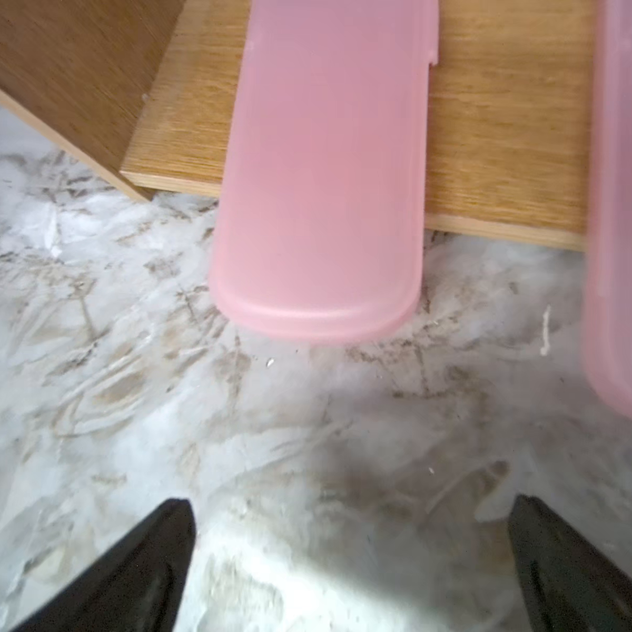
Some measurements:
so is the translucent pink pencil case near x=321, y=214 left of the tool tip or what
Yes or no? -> Yes.
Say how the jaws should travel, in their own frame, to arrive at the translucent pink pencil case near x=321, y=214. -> 1.2 cm to the left, then 6.3 cm up, then 5.9 cm forward.
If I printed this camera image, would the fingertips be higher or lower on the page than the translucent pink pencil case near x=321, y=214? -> Lower.
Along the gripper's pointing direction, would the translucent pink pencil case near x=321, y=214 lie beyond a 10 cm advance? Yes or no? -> No.
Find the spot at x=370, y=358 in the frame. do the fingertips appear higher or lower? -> Lower.
